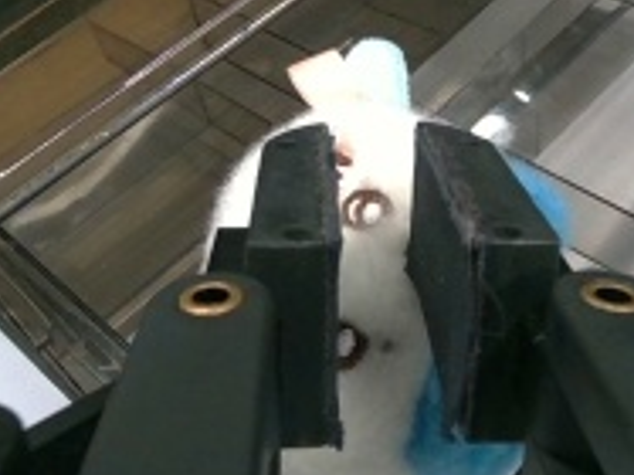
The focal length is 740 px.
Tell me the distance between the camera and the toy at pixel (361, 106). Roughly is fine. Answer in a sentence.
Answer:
It's 4 inches away.
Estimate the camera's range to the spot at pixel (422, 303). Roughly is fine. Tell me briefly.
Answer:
Close to 4 inches.
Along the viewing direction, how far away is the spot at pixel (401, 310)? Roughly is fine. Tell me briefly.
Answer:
4 inches or so.
